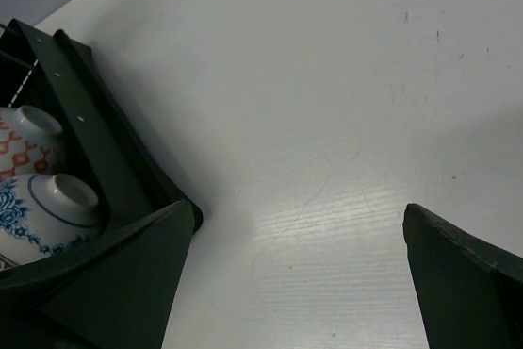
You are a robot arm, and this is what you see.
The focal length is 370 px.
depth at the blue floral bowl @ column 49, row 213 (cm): 33.3
